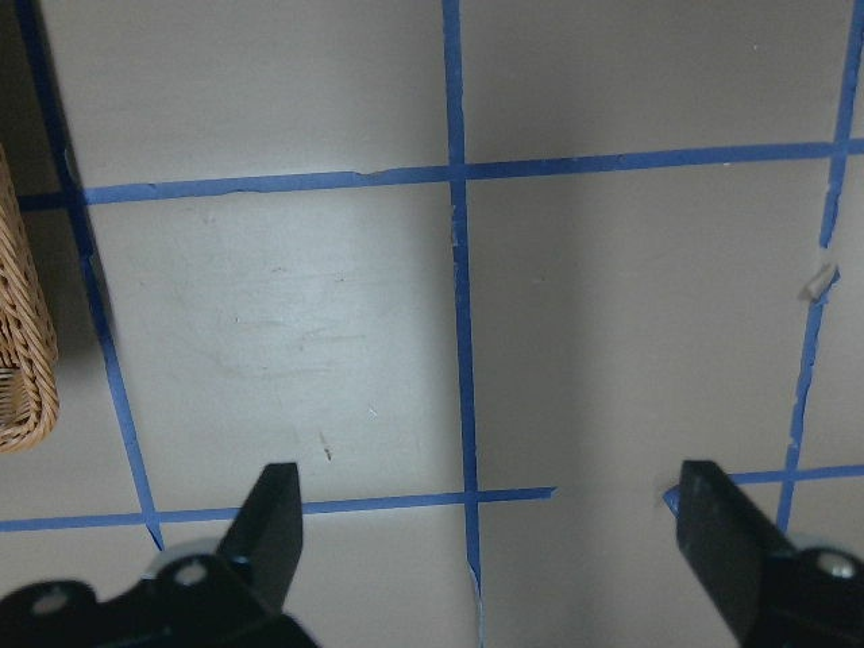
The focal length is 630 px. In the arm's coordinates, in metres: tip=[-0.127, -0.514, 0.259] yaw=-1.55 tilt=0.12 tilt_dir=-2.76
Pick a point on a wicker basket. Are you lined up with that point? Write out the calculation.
Wicker basket: at (29, 338)
Spot straight below the gripper: (451, 254)
Gap right in the image: about -0.235 m
Gap up in the image: about -0.026 m
Image right, in the arm's axes = (cos(yaw), sin(yaw)) = (cos(-1.55), sin(-1.55)) = (0.021, -1.000)
Image up, in the arm's axes = (-sin(yaw), cos(yaw)) = (1.000, 0.021)
Move = gap right * image right + gap up * image up = -0.235 * (0.021, -1.000) + (-0.026) * (1.000, 0.021) = (-0.031, 0.234) m
Target = tip + move = (-0.127, -0.514) + (-0.031, 0.234) = (-0.158, -0.280) m
Length of the move = sqrt((-0.031)^2 + 0.234^2) = 0.236 m
Lined up (within 0.02 m)? 0.236 >= 0.02, so no
